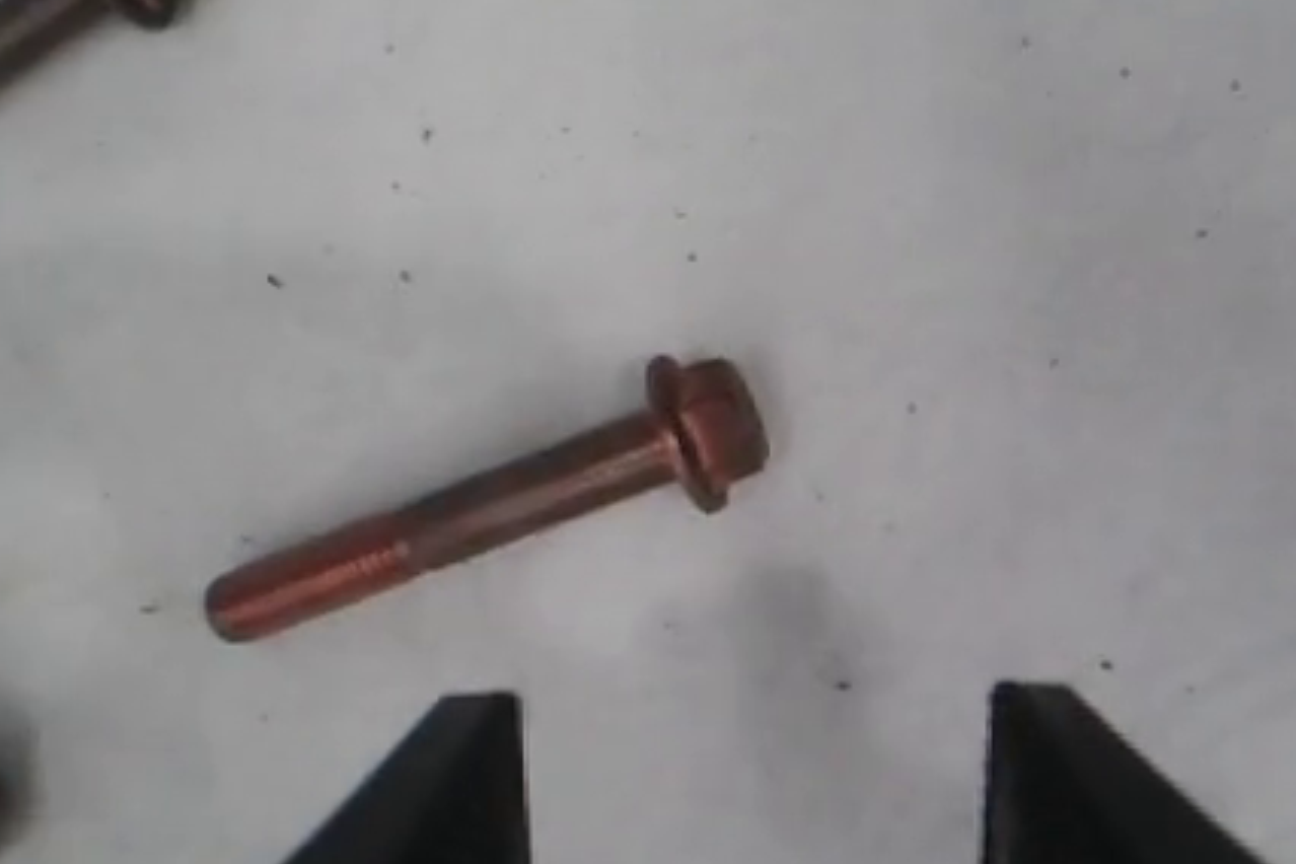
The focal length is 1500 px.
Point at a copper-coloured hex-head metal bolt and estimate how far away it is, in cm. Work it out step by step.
Location: (701, 433)
Edges: (327, 613), (752, 401)
Size in the image = √((752 - 327)² + (613 - 401)²) = 475 px
Actual size ≈ 6.1 cm
Depth = focal length × actual size / size in the image = 1500 × 6.1 / 475 = 19.3 cm
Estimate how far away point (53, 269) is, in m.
0.202
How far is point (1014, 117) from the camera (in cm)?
18.4
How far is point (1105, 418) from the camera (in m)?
0.180
